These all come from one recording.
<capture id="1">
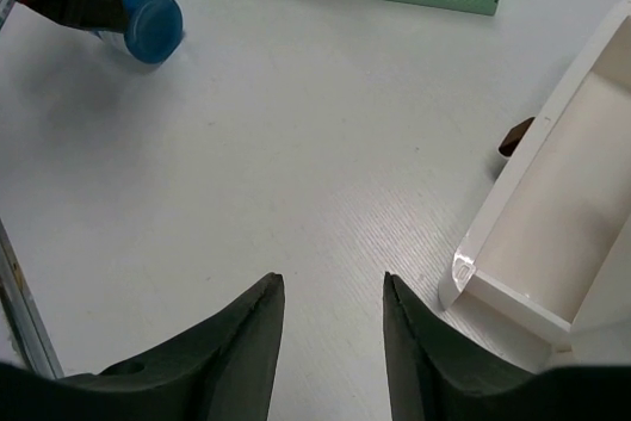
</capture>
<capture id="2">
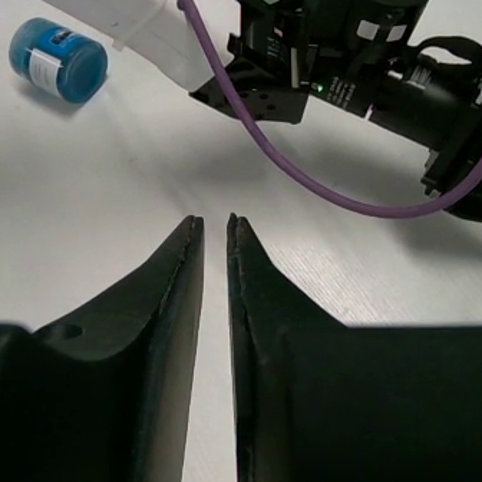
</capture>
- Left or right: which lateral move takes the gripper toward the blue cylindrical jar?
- left
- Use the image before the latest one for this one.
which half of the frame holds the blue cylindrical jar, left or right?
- left
